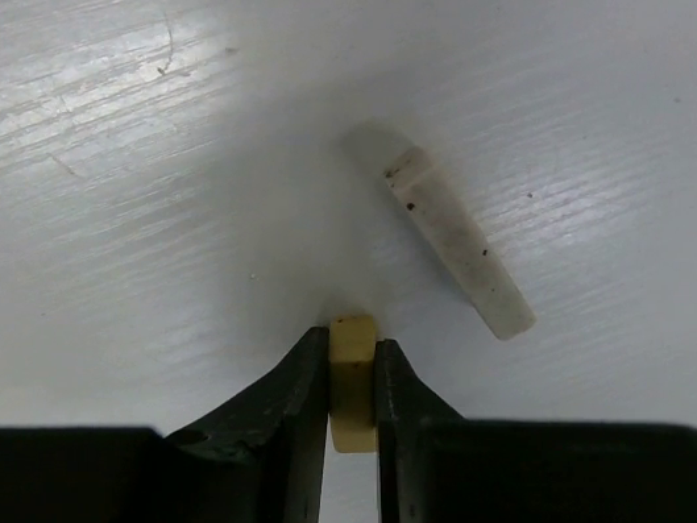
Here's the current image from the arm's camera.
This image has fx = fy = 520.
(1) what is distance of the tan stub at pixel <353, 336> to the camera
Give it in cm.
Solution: About 13.8 centimetres.
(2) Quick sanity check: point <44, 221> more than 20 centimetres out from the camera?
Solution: No.
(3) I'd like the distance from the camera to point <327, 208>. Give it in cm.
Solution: About 13.4 centimetres.
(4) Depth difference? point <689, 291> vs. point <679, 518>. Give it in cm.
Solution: About 13.1 centimetres.
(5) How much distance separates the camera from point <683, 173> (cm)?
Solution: About 14.3 centimetres.
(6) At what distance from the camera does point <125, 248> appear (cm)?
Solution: About 13.2 centimetres.
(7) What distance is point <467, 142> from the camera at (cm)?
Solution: About 13.2 centimetres.
